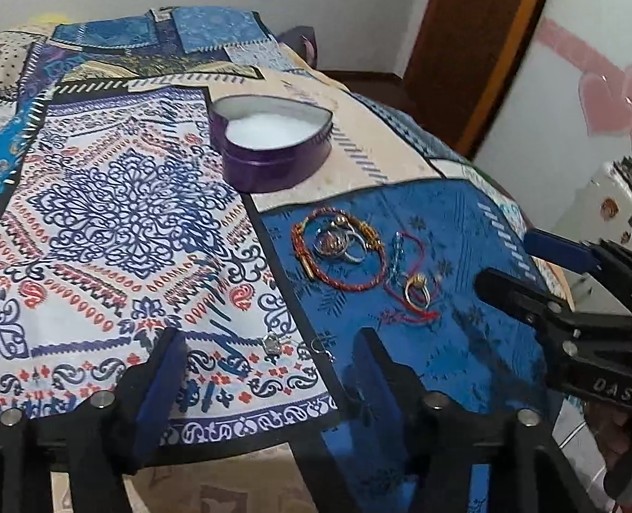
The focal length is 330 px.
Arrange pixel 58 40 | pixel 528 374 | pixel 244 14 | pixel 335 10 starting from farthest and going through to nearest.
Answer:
pixel 335 10, pixel 244 14, pixel 58 40, pixel 528 374

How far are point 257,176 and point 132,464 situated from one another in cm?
18.7

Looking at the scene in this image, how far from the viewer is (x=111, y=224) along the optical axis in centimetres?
17.6

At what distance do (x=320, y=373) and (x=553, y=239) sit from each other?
0.574 feet

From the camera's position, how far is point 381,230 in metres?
0.22

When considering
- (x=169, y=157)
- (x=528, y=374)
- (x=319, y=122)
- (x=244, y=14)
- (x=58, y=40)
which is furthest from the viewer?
(x=244, y=14)

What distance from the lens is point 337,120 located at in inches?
12.12

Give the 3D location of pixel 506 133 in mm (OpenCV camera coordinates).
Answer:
(709, -435, 1009)

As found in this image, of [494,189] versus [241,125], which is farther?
[494,189]

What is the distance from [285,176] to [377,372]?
0.16 meters

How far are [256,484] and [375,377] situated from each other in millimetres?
59

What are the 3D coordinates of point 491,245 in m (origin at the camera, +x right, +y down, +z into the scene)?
(0.135, -0.008, 0.230)

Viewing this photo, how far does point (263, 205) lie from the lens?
218mm

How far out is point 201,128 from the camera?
0.27 m

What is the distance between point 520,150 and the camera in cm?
97.6

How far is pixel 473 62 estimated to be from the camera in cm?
148.9

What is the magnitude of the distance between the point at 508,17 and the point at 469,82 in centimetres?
48.5

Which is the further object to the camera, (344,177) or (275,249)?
(344,177)

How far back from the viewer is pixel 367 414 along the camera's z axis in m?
0.14

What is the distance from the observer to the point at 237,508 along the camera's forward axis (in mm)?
90

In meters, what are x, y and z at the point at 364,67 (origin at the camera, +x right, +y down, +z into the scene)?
(0.350, -1.206, 1.883)

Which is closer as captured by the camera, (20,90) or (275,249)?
(275,249)

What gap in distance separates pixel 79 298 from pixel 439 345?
181 millimetres
